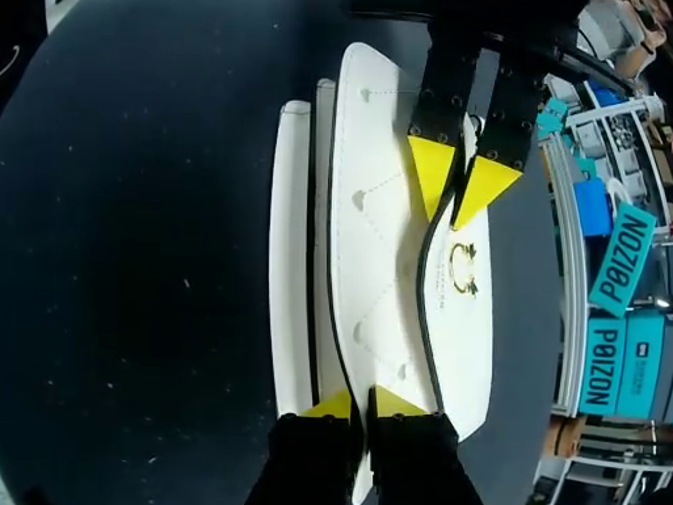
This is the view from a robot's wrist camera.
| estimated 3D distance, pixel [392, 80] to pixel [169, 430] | 0.201 metres |
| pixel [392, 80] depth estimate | 0.122 metres |
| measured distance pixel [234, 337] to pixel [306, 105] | 0.136 metres |
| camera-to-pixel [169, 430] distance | 0.091 metres |
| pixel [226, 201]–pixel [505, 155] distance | 0.126 metres |
